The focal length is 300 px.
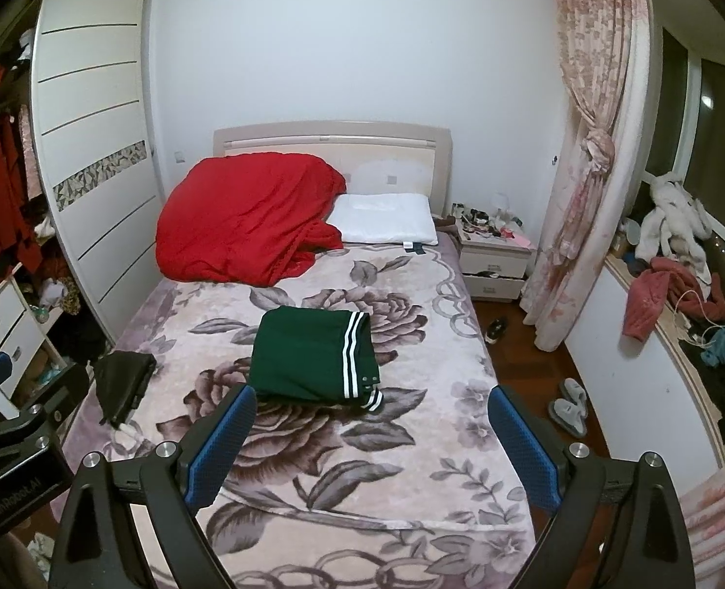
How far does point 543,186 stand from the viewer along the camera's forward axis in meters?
1.540

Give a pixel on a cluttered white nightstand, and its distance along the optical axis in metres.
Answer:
(496, 259), 1.523 metres

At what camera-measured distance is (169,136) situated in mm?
1443

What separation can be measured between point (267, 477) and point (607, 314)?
1.454m

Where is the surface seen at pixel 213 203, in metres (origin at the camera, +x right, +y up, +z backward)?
(-0.648, 0.397, -1.160)

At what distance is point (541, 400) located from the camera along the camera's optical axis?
1.188 m

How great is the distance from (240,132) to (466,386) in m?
1.665

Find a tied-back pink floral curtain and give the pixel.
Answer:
[589,166]

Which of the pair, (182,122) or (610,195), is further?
(182,122)

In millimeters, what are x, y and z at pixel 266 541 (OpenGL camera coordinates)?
(-204, -511, -449)

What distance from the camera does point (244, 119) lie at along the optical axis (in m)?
1.419

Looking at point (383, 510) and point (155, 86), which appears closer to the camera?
point (383, 510)

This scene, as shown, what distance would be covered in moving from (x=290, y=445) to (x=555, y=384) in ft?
4.246

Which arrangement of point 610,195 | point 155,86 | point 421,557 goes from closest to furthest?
1. point 421,557
2. point 610,195
3. point 155,86

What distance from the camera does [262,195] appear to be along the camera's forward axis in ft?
3.912

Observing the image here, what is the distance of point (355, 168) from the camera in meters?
1.516

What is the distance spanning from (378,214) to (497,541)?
1.383m

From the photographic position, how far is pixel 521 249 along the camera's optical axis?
58.01 inches

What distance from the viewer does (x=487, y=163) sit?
150.2 cm
